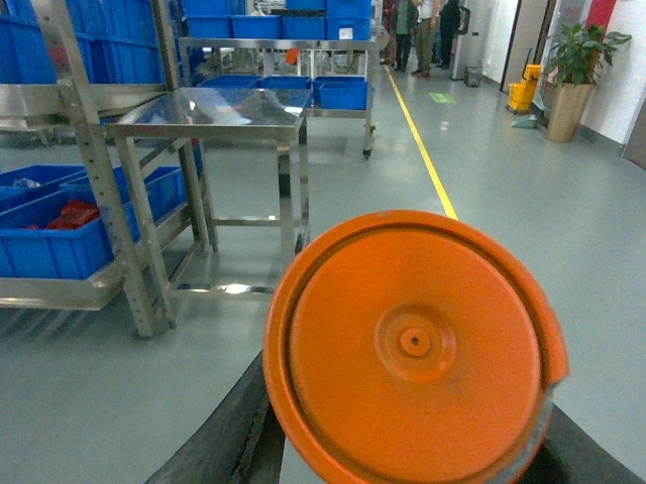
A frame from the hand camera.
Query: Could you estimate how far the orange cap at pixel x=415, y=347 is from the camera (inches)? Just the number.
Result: 2.7
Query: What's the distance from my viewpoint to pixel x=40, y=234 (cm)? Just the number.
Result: 114.6
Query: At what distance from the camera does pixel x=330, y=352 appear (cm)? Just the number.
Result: 6.7
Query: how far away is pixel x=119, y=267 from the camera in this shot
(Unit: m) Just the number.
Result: 1.303
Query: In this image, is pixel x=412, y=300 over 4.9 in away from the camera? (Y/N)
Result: N
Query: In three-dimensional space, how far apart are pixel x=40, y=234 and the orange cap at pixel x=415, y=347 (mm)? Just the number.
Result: 1366
